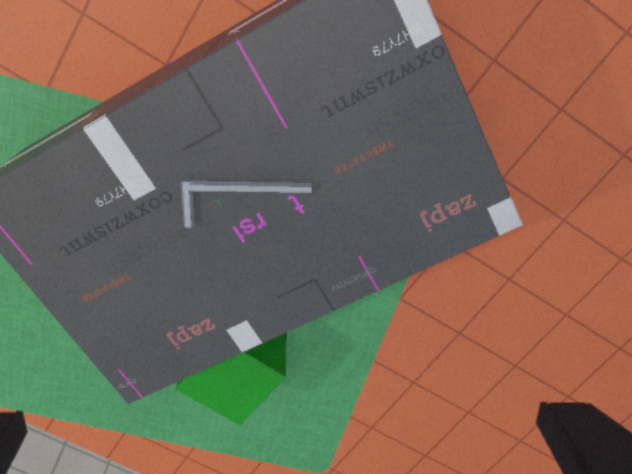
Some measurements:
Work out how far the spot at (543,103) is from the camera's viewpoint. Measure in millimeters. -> 339mm.
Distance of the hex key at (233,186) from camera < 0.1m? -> No.
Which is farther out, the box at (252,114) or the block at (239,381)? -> The block.
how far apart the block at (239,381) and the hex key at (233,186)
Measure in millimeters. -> 142mm.
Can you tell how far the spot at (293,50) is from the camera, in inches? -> 9.6in.
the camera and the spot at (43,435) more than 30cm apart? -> Yes.
